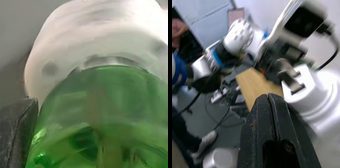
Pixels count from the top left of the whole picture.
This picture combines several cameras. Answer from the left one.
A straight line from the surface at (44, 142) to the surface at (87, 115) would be 1.1 centimeters long.
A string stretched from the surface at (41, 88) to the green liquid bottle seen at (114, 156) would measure 4.4 centimeters.
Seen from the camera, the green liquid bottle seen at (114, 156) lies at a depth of 7.6 centimeters.
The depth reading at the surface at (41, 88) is 11.1 centimeters.
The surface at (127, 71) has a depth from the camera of 9.3 centimeters.
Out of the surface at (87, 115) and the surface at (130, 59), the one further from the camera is the surface at (130, 59).
